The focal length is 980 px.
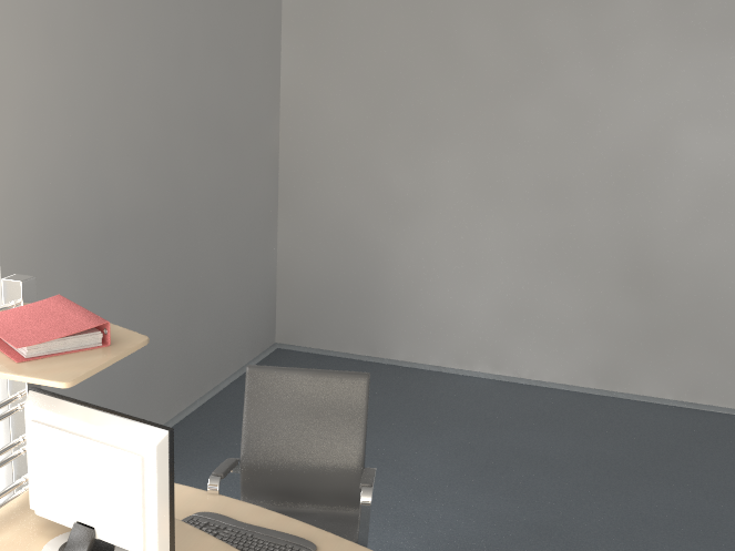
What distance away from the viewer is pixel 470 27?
21.1ft

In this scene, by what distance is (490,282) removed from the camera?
6.76m

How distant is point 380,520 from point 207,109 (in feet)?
8.68

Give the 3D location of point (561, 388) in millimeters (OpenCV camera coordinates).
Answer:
(1332, 777, 6744)

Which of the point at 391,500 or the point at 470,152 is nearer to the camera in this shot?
the point at 391,500

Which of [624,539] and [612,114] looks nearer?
[624,539]

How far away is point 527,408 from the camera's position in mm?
6371

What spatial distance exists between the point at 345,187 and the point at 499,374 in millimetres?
1697

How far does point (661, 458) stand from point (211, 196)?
310cm

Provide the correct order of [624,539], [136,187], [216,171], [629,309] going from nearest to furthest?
[624,539], [136,187], [216,171], [629,309]

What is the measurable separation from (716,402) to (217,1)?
4.07 m

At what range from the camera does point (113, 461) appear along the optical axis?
2609 millimetres

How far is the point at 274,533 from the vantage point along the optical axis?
3164 mm

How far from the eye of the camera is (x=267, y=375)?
3813mm

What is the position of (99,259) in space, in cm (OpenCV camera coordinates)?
(-135, -8, 492)

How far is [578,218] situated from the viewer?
21.3 ft

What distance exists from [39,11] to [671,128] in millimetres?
3843

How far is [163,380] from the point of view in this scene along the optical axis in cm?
572

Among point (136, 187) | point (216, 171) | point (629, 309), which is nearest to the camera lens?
point (136, 187)

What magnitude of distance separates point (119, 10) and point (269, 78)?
1.95 m

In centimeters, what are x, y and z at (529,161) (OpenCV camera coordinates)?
(106, -75, 650)

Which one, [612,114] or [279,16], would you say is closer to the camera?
[612,114]

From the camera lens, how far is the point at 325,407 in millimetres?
3792
